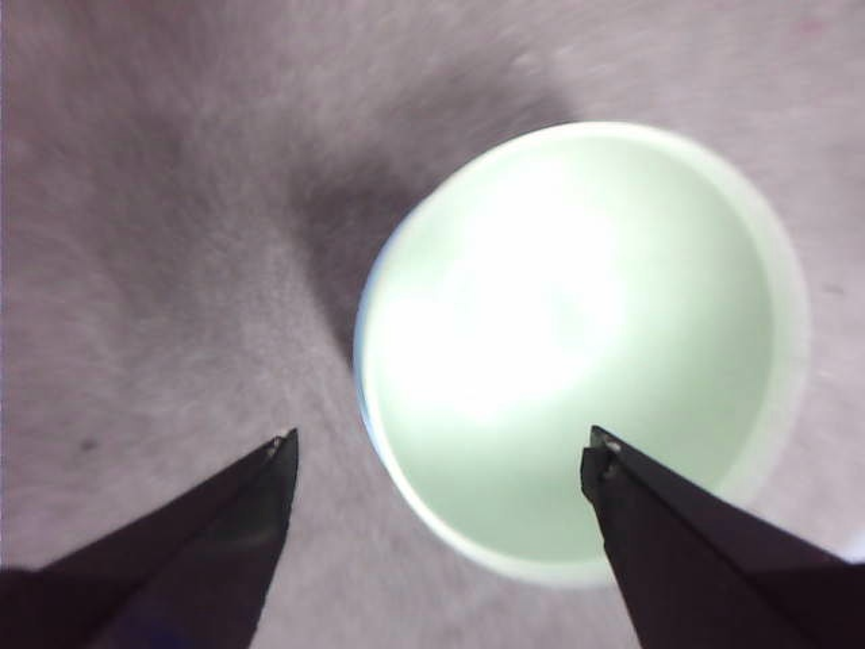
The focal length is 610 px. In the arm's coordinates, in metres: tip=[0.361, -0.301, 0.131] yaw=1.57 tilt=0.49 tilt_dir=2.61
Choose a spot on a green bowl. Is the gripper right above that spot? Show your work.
Green bowl: at (596, 276)
Spot straight below the gripper: (387, 421)
Gap right in the image ≈ 0.096 m
Gap up in the image ≈ 0.055 m
Image right, in the arm's axes = (cos(yaw), sin(yaw)) = (cos(1.57), sin(1.57)) = (0.001, 1.000)
Image up, in the arm's axes = (-sin(yaw), cos(yaw)) = (-1.000, 0.001)
Move = gap right × image right + gap up × image up = 0.096 × (0.001, 1.000) + 0.055 × (-1.000, 0.001) = (-0.055, 0.096) m
Goal = tip + move = (0.361, -0.301) + (-0.055, 0.096) = (0.306, -0.205) m
Distance to move = √((-0.055)² + 0.096²) = 0.111 m
Lined up (within 0.02 m)? 0.111 ≥ 0.02, so no
